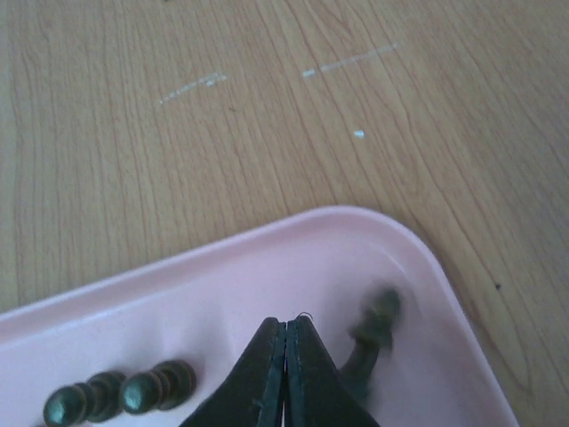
To reach the pink tray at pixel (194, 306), the hand has to go left.
The dark pawn at pixel (163, 387) lies to the gripper's left.
The fingertips would draw level with the pink tray after a forward move of 27 millimetres.
